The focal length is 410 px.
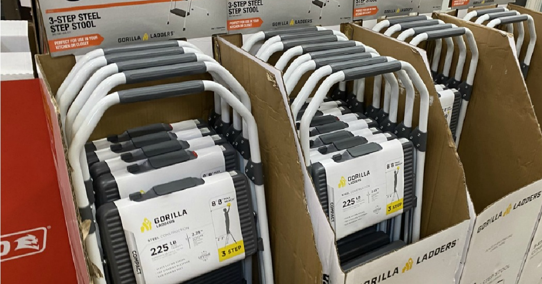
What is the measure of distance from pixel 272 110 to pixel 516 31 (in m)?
1.57

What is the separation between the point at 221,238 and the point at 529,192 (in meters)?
0.96

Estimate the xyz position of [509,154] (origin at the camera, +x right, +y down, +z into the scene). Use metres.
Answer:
(0.89, 0.05, 1.52)

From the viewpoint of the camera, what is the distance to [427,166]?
1.32 m

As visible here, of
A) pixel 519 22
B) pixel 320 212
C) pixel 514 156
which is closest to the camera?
pixel 320 212

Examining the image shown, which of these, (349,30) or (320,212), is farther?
(349,30)

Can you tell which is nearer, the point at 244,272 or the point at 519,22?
the point at 244,272

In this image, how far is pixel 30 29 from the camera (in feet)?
3.78

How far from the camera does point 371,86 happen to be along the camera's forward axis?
4.78ft

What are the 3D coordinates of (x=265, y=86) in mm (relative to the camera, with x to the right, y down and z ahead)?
(-13, -136, 1004)

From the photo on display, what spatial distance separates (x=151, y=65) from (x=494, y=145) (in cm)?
134

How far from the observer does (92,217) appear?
2.84 feet

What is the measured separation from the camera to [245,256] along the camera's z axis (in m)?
1.07

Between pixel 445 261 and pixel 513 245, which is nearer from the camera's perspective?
pixel 445 261

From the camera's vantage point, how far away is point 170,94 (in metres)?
0.91

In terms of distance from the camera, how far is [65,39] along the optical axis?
1076mm

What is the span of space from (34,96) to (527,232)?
5.33ft

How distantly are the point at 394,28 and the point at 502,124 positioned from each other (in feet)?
1.80

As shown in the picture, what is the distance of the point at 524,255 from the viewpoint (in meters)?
1.44

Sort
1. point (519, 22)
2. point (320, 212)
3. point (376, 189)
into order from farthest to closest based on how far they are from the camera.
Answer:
point (519, 22), point (376, 189), point (320, 212)

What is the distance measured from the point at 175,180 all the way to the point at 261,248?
0.31 meters

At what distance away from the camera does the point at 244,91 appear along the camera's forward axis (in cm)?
105

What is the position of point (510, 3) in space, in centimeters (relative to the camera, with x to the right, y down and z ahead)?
(124, -72, 211)
